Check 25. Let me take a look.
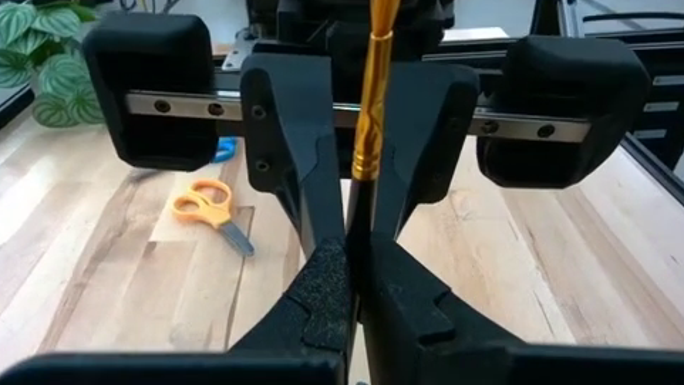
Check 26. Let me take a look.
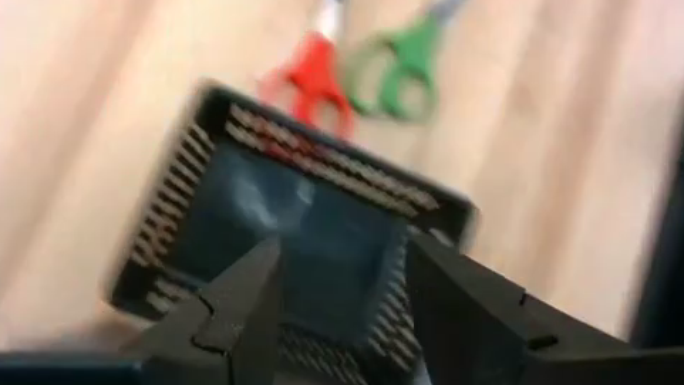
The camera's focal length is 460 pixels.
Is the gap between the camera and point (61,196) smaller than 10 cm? No
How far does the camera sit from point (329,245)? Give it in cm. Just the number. 27.7
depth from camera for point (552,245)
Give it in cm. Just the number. 32.3
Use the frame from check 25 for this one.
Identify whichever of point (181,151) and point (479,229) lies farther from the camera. point (479,229)
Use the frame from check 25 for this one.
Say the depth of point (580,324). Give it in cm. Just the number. 31.2
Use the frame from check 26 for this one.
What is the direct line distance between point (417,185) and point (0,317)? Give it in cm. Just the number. 22.8
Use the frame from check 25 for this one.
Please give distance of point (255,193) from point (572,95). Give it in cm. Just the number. 31.4
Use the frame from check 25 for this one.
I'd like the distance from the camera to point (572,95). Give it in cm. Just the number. 16.6
